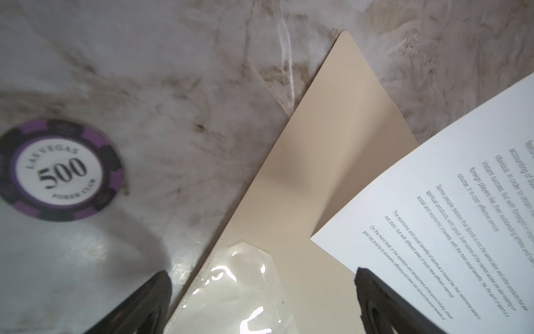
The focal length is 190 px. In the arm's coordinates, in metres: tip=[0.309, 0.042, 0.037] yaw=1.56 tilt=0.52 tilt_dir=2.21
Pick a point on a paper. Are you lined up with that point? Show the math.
Paper: pixel (436, 226)
Spot straight below the gripper: (242, 253)
Gap right in the picture ≈ 0.140 m
Gap up in the picture ≈ 0.008 m
Picture right, in the arm's axes = (cos(yaw), sin(yaw)) = (cos(1.56), sin(1.56)) = (0.011, 1.000)
Picture up, in the arm's axes = (-sin(yaw), cos(yaw)) = (-1.000, 0.011)
Move = gap right × picture right + gap up × picture up = 0.140 × (0.011, 1.000) + 0.008 × (-1.000, 0.011) = (-0.006, 0.140) m
New position = tip + move = (0.309, 0.042) + (-0.006, 0.140) = (0.303, 0.182) m
Distance to move = √((-0.006)² + 0.140²) = 0.140 m
Lined up (within 0.02 m)? 0.140 ≥ 0.02, so no
